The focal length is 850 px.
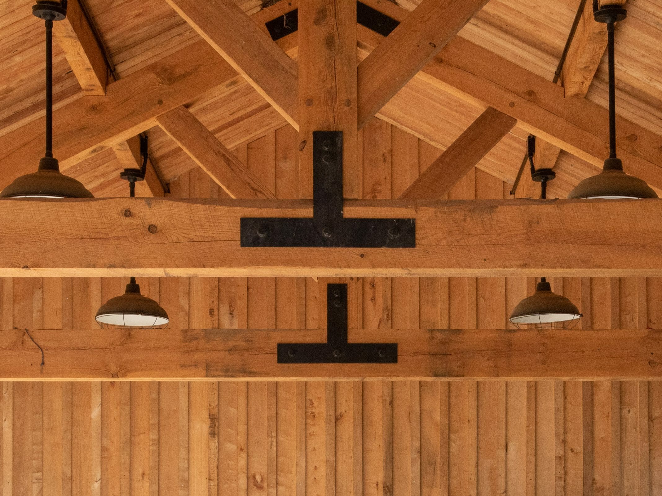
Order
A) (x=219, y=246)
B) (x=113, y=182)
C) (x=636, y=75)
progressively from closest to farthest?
(x=219, y=246) < (x=636, y=75) < (x=113, y=182)

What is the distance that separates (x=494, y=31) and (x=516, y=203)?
7.55 feet

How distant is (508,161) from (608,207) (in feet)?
12.9

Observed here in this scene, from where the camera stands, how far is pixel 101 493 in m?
7.30

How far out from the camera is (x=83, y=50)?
4522 millimetres

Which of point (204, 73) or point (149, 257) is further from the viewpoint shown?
point (204, 73)

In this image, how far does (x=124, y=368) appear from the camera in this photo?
18.9 feet

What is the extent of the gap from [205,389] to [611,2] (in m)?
4.78

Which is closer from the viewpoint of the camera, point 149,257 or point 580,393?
point 149,257

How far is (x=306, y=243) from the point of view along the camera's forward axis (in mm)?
3150

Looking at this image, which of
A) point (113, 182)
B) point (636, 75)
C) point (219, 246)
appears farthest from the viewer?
point (113, 182)

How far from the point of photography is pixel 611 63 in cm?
382

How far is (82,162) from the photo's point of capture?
20.5 feet

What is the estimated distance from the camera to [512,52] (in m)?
5.23

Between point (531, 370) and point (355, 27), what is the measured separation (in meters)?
3.25

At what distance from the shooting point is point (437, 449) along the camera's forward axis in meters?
7.36

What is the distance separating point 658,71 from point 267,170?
386cm

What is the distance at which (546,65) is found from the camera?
5.12 meters

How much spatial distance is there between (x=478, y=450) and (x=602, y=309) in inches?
65.0

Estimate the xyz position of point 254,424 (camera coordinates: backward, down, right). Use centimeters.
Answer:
(-737, 154, -67)

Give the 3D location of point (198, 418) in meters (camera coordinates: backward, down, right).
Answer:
(-7.37, 1.48, -1.16)

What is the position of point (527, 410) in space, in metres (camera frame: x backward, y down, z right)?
(-7.39, 1.42, 1.72)

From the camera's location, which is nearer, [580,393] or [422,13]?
[422,13]
